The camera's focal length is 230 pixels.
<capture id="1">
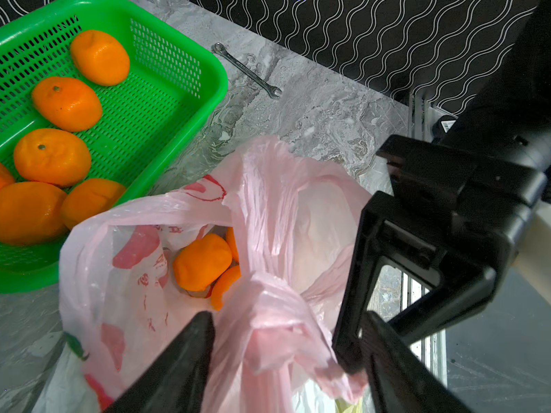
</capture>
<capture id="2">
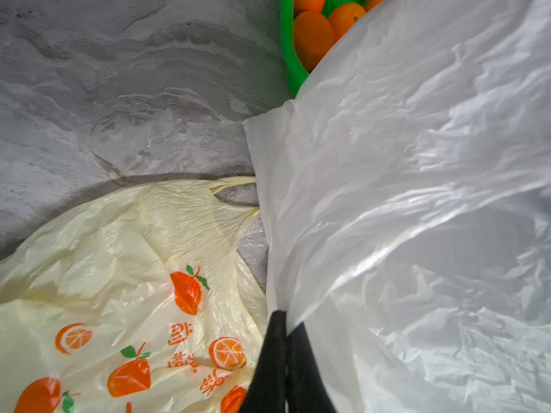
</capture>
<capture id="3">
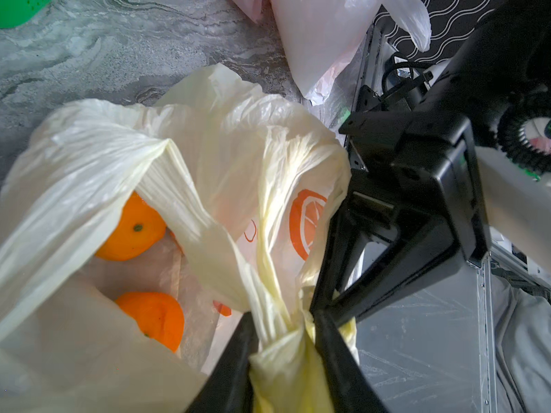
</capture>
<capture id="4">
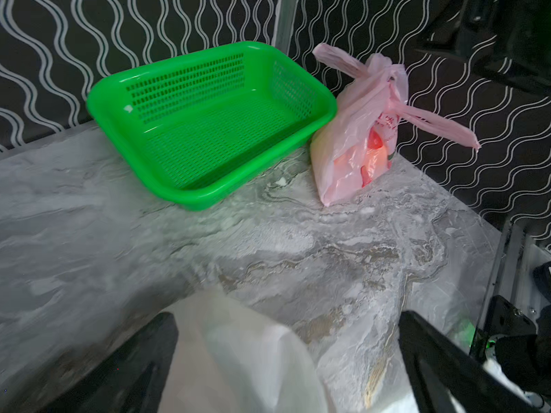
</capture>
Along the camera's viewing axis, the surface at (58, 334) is 29.2 centimeters out.
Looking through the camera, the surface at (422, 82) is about 48.2 centimeters away.
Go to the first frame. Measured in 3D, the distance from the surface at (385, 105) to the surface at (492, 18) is 23.8 centimeters.
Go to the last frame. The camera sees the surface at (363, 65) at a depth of 44.4 centimeters.
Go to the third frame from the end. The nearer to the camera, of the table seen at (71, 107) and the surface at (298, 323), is the surface at (298, 323).
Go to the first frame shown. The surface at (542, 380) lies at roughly 40.3 centimeters from the camera.
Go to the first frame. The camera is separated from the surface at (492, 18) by 42.0 centimeters.
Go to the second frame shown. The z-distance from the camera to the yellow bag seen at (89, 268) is 26.8 centimeters.
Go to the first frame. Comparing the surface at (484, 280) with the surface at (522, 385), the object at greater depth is the surface at (522, 385).
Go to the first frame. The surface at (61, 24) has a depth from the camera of 35.3 centimeters.
